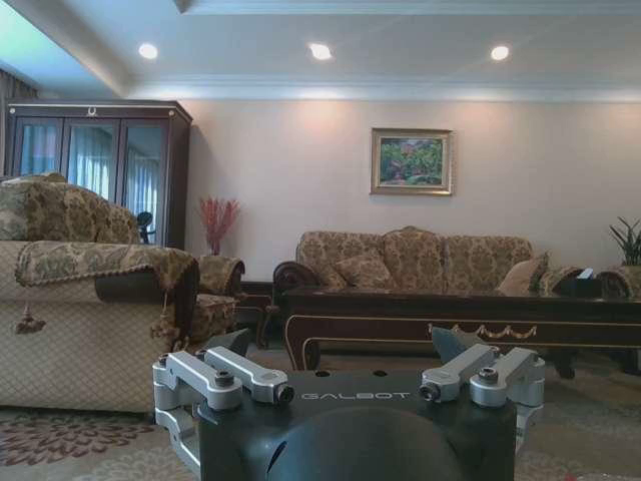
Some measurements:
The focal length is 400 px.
[INFO] shallower of the point at (x=176, y=316) and the point at (x=330, y=159): the point at (x=176, y=316)
[INFO] distance camera to the point at (x=590, y=257): 3.68 m
[INFO] camera range to the point at (x=153, y=213): 3.48 m
[INFO] Euclidean the point at (x=89, y=115)–the point at (x=330, y=159): 2.21 m
[INFO] the point at (x=306, y=166) depth: 3.84 m
[INFO] measured depth of the point at (x=521, y=100): 3.82 m
[INFO] the point at (x=89, y=115) depth from viewpoint: 3.51 m
[INFO] the point at (x=521, y=100) ↔ the point at (x=176, y=316) distance: 3.79 m
